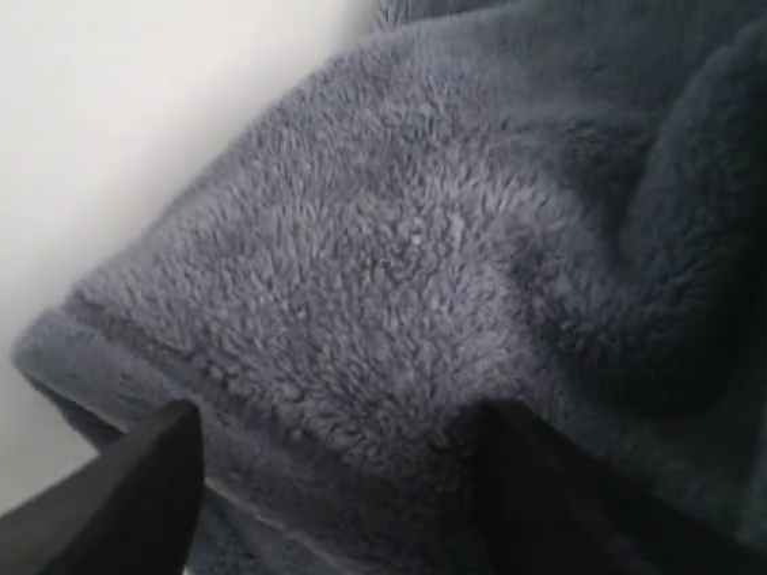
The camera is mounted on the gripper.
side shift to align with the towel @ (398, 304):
1cm right
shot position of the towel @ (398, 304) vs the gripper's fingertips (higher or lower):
higher
